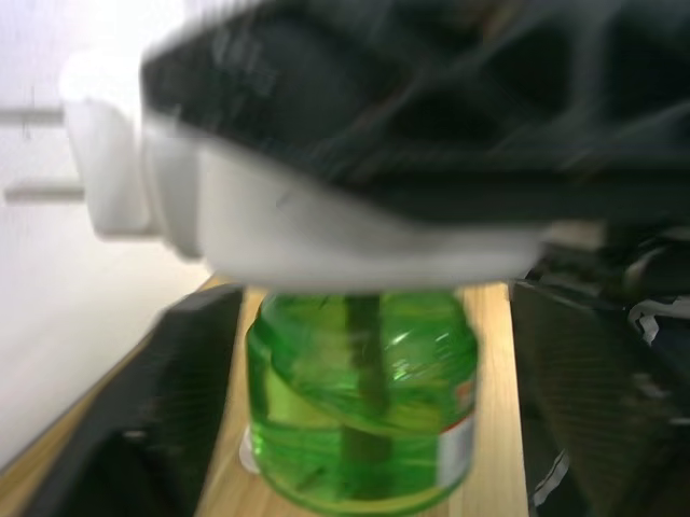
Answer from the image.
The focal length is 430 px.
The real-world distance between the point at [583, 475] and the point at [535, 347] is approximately 2.3 cm.
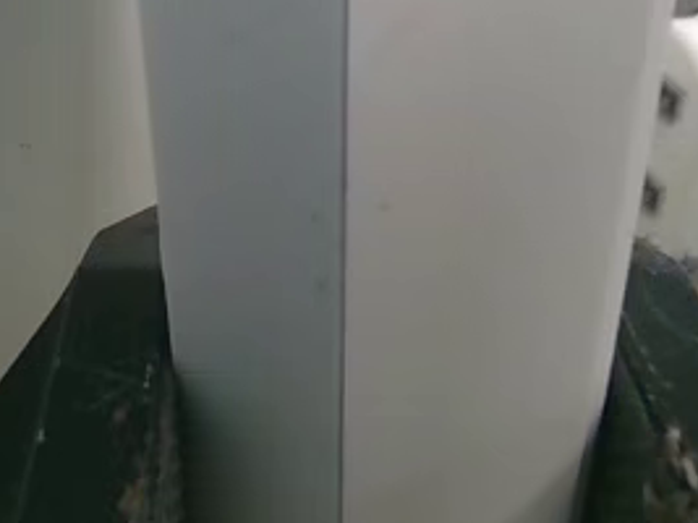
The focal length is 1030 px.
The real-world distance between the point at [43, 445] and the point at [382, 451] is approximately 2.1 cm.
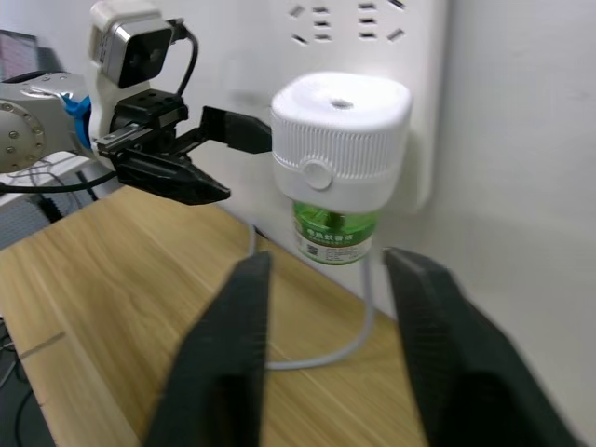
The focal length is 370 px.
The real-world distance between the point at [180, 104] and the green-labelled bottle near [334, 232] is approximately 15.3 cm.
